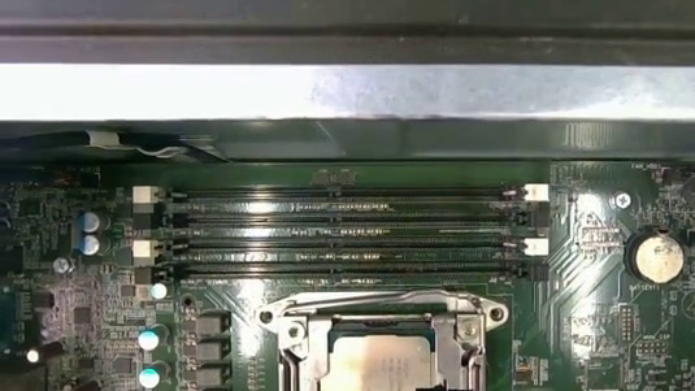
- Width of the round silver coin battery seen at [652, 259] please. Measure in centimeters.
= 2.3
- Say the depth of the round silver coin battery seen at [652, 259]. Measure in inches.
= 8.3
